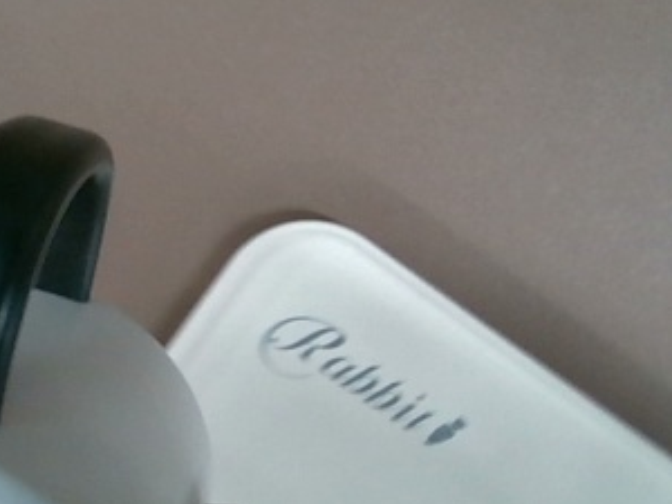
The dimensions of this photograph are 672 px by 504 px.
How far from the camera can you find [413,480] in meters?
0.35

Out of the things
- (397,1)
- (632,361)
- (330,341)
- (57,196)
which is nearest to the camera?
(57,196)

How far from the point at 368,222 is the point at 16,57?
5.58 inches

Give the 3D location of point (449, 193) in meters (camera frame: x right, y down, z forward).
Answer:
(0.041, -0.022, 0.331)

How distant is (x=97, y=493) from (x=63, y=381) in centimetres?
2.4

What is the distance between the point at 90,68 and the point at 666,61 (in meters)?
0.21

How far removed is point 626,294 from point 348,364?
11.1cm

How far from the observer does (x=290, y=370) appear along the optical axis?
1.099 feet

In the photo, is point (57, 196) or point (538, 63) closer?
point (57, 196)

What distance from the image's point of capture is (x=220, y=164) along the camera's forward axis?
12.52 inches

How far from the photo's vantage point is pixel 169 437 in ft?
0.47

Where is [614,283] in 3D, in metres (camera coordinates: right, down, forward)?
(0.106, 0.012, 0.347)

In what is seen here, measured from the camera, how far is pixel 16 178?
10.8 cm

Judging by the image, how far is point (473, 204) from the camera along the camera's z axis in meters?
0.33

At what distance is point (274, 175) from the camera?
321 millimetres

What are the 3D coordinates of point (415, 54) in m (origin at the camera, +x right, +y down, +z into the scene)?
(0.028, -0.071, 0.318)

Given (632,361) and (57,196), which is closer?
(57,196)

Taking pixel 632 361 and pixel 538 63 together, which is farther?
pixel 632 361

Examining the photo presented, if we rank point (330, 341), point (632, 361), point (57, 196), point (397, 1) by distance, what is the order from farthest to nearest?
point (632, 361) > point (330, 341) > point (397, 1) > point (57, 196)

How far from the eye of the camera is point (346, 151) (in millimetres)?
323

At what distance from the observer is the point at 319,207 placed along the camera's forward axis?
32.6 cm

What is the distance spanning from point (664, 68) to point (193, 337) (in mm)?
199

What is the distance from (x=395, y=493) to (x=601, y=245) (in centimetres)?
12.7
